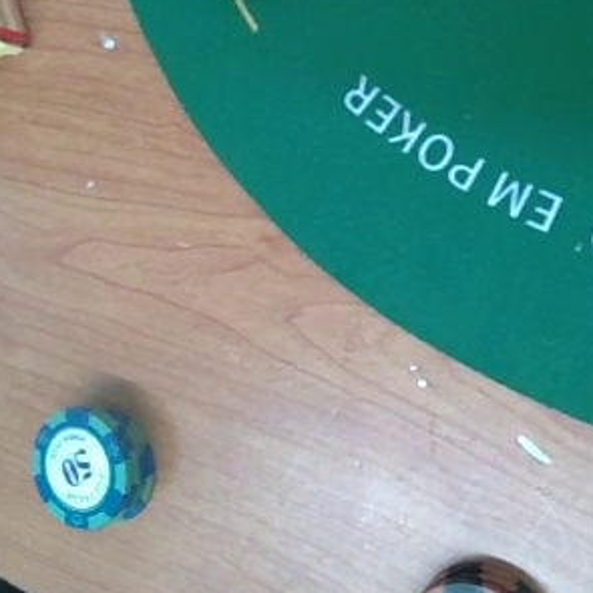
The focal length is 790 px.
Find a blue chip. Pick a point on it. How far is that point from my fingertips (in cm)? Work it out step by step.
Where the fingertips would meet: pixel (355, 507), depth ≈ 9.5 cm
Blue chip: pixel (93, 455), depth ≈ 25.5 cm
Ahead = object depth - fingertip depth = 25.5 - 9.5 = 16.0 cm
Right of the fingertips ≈ -8.3 cm
Down from the fingertips ≈ 4.0 cm
Straight-line distance = √(ahead² + right² + down²) = √(16.0² + (-8.3)² + 4.0²) = 18.5 cm
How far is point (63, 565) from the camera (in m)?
0.28
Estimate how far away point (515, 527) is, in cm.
21.7
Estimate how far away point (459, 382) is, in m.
0.22
